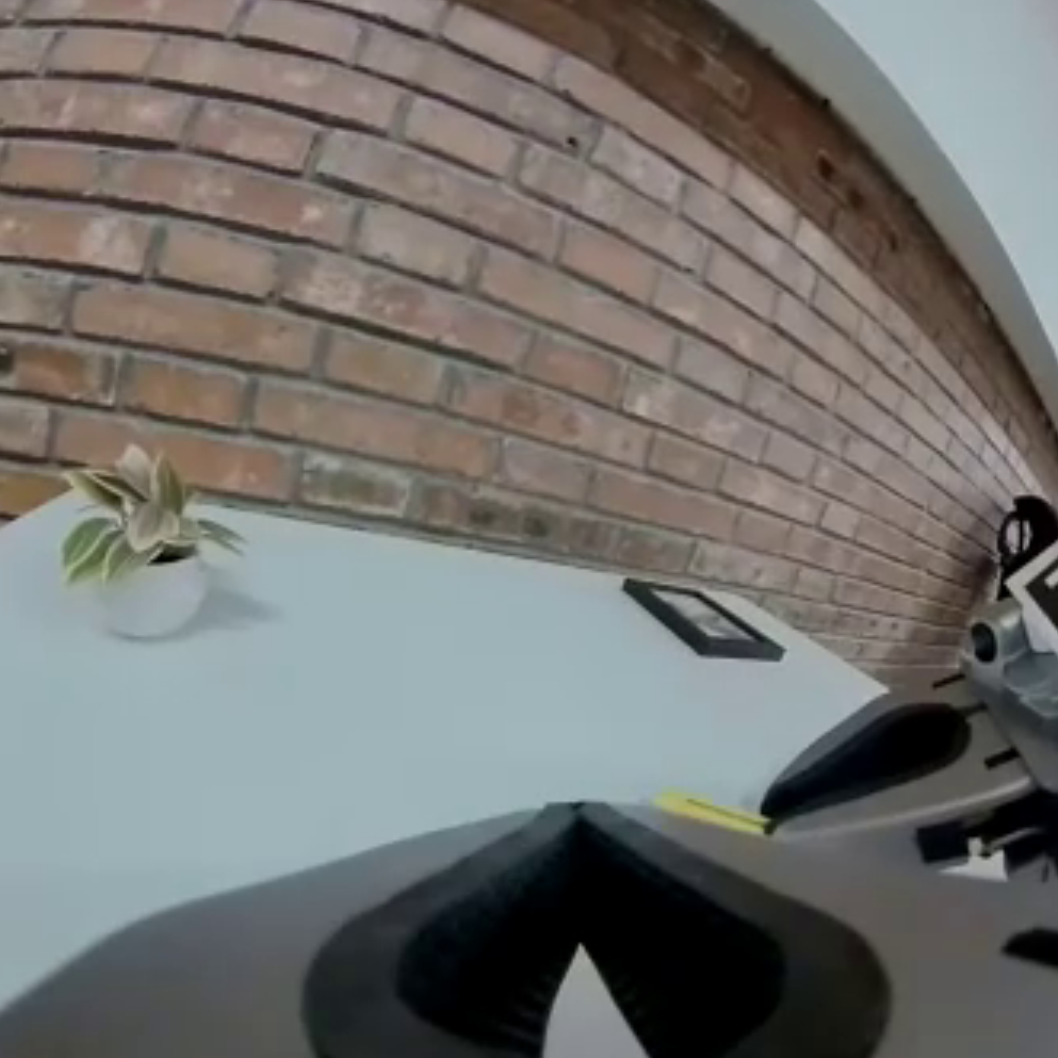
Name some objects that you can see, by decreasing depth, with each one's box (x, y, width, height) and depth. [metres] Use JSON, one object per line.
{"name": "black picture frame", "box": [623, 579, 160, 83], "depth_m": 0.481}
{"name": "potted plant", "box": [61, 444, 179, 195], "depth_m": 0.169}

